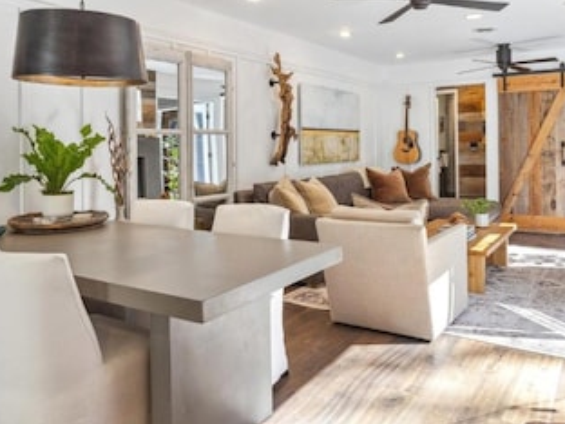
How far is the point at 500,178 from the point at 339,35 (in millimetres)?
3432

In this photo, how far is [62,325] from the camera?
1812mm

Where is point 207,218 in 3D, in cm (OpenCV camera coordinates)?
(-63, 3, 451)

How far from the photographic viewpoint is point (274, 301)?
286cm

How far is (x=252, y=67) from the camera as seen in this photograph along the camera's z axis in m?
5.28

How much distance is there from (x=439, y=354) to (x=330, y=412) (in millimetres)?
928

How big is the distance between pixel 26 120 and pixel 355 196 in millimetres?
3651

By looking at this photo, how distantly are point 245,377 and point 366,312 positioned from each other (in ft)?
4.44

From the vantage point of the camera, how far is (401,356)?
320cm

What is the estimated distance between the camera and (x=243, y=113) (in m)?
5.20

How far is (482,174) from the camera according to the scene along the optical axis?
779 cm

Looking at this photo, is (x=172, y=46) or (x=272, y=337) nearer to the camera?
(x=272, y=337)

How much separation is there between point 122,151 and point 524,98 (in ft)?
19.0

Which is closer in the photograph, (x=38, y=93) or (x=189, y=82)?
(x=38, y=93)

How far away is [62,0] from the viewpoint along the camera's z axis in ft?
11.5

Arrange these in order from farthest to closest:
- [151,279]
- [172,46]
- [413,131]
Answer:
[413,131] > [172,46] > [151,279]

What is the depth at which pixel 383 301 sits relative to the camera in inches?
135

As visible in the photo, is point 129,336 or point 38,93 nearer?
point 129,336

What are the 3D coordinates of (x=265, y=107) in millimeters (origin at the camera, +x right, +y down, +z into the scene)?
(-176, -1133, 5480)

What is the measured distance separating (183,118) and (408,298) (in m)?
2.48

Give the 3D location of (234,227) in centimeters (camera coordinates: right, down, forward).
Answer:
(-26, 7, 297)

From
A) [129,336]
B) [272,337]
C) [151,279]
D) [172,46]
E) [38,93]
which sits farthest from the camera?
[172,46]

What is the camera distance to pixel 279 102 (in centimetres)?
567
